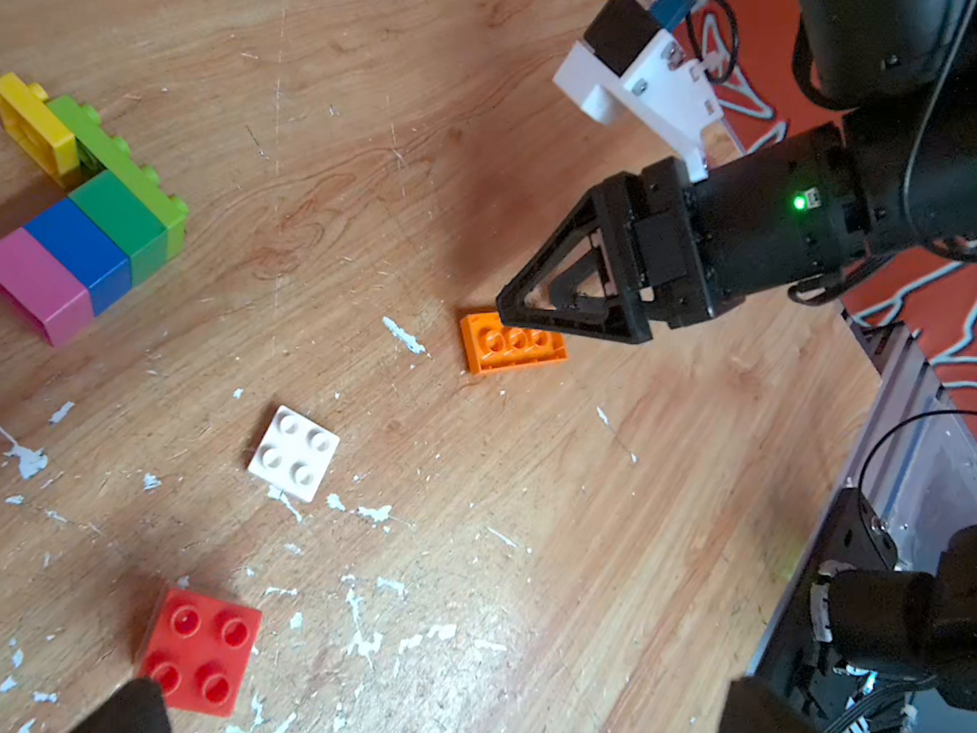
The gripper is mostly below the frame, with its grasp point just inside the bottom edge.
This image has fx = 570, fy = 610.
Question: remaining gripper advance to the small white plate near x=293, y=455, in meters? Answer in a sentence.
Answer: The approach depth from the fingertips to the small white plate near x=293, y=455 is about 0.156 m.

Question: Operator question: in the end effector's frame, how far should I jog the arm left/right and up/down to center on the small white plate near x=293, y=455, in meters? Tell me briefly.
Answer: You'd move 0.067 m to the left and 0.057 m down.

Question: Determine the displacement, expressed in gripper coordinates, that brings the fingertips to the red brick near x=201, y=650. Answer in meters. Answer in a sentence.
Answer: The gripper should go 0.078 m to the left, 0.068 m down and 0.066 m forward.

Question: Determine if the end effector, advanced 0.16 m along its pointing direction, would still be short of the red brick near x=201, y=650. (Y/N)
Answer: N

